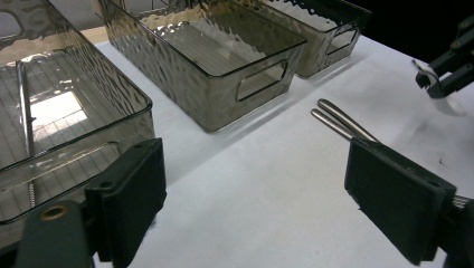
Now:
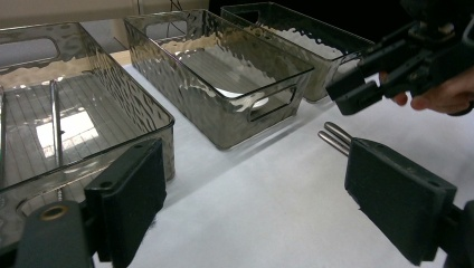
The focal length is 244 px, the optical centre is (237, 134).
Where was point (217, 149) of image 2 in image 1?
[204, 131]
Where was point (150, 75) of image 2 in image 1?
[129, 53]
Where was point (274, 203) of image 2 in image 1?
[265, 188]
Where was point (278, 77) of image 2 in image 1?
[269, 52]
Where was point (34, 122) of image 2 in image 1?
[0, 108]
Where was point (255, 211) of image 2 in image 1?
[245, 197]
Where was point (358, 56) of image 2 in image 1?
[353, 27]
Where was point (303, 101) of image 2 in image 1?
[295, 77]
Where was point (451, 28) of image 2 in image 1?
out of view
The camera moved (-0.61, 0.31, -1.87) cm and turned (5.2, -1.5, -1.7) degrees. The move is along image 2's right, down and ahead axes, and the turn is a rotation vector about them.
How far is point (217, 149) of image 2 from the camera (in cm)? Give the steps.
In image 1: (204, 131)
Lens distortion: small
With the camera's turn undone = (204, 131) rotated by (-5.2, 1.5, 1.7) degrees = (210, 152)
Parallax in x = 210 − 217 = -7 px, too small to triangulate
Depth ≈ 29.5 cm
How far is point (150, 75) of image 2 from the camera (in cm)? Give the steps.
In image 1: (129, 53)
Lens distortion: small
With the camera's turn undone = (129, 53) rotated by (-5.2, 1.5, 1.7) degrees = (141, 75)
Parallax in x = 141 − 150 = -9 px, too small to triangulate
Depth ≈ 36.8 cm
